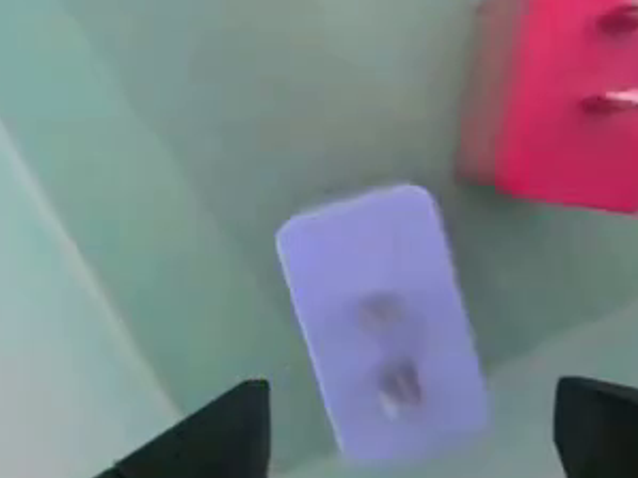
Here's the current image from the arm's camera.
Q: Please give distance of the spot at pixel column 28, row 314 from the small lavender plug block at column 380, row 325.
(A) 7.1 cm (B) 4.8 cm (C) 10.6 cm
A: C
Q: How far does the spot at pixel column 609, row 116 lie from the point of view of this shot?
(A) 11.3 cm (B) 7.1 cm (C) 17.9 cm
A: A
Q: Which is farther away in this picture, the red plug block at column 592, row 62 or the spot at pixel column 208, row 453?
(A) the red plug block at column 592, row 62 (B) the spot at pixel column 208, row 453
A: A
Q: How much more remote from the camera is the spot at pixel column 274, row 45 than the small lavender plug block at column 380, row 325?
(A) 11.3 cm (B) 24.9 cm (C) 54.7 cm (D) 5.2 cm
A: D
Q: What's the depth of the spot at pixel column 137, row 199 in this frame?
(A) 11.4 cm (B) 7.3 cm (C) 27.4 cm (D) 17.6 cm
A: D
Q: I need the actual distance from the spot at pixel column 257, row 103 to the red plug block at column 592, row 62, not the on-screen one.
(A) 8.4 cm (B) 2.5 cm (C) 15.5 cm (D) 4.6 cm
A: A
Q: At what distance from the camera does the spot at pixel column 28, row 314 appear?
(A) 9.3 cm (B) 18.1 cm
A: B
